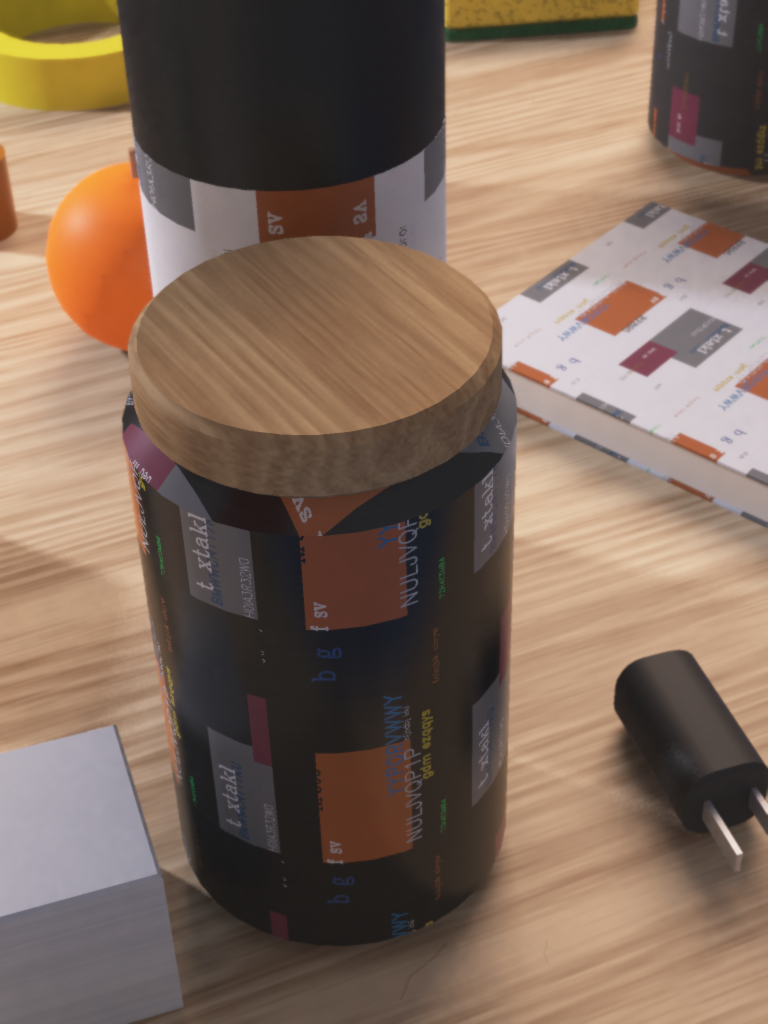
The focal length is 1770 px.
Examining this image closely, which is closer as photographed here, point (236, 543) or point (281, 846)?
point (236, 543)

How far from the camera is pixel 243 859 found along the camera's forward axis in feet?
1.332

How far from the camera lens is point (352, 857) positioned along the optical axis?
396 millimetres

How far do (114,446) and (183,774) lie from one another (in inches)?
7.63

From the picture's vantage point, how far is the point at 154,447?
352 millimetres

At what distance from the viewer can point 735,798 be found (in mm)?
441

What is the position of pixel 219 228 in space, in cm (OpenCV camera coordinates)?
(-3.8, -6.6, 41.2)

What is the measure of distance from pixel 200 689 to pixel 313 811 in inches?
1.48

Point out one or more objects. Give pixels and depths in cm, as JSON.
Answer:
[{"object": "jar", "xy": [329, 578], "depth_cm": 34.3}]

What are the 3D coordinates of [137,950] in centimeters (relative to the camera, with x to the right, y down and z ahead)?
(-5.5, 9.7, 39.3)

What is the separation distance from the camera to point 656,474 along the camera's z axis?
0.558 meters

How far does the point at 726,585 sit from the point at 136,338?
230mm

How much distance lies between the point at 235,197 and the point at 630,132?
0.368 meters

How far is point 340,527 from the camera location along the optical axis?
337 mm

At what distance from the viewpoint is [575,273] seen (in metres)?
0.622

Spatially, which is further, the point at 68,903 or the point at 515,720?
the point at 515,720

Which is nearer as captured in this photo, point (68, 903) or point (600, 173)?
point (68, 903)

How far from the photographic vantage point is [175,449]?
13.43 inches
